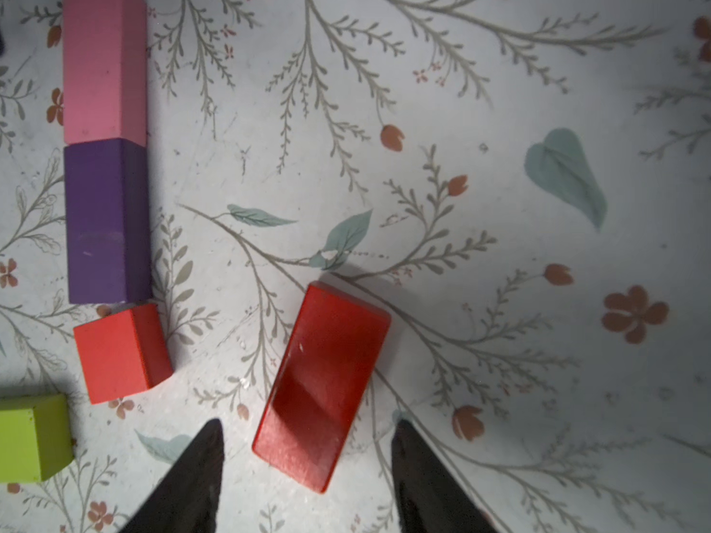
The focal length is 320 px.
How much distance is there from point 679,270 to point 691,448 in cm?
5.0

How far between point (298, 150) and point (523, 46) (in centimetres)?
8.3

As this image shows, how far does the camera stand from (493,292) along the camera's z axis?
118 millimetres

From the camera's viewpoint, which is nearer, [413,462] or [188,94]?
[413,462]

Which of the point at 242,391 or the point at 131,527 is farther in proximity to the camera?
the point at 242,391

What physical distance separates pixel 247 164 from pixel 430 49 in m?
0.077

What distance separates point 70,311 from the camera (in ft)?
0.428

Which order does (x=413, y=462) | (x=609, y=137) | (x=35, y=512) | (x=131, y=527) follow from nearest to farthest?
(x=131, y=527), (x=413, y=462), (x=609, y=137), (x=35, y=512)

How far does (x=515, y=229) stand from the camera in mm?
117

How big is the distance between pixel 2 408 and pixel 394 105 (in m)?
0.199

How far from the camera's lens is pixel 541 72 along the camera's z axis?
0.114 metres

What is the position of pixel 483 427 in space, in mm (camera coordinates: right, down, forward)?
(42, 51, 120)

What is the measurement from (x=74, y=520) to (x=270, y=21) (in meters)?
0.220

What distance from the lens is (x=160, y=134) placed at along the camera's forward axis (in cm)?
12.4

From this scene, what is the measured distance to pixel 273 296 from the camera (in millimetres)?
123

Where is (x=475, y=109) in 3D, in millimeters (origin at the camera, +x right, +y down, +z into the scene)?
(40, -51, 116)

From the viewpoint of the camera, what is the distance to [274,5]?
119mm

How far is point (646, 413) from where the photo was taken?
116 millimetres

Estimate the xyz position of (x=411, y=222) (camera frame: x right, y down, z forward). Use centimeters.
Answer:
(1.9, -1.5, 11.9)

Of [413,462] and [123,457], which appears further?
[123,457]

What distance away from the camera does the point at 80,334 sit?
114 mm

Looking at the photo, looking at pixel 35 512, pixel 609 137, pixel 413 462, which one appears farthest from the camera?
pixel 35 512

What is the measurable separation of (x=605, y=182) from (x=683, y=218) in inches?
0.91
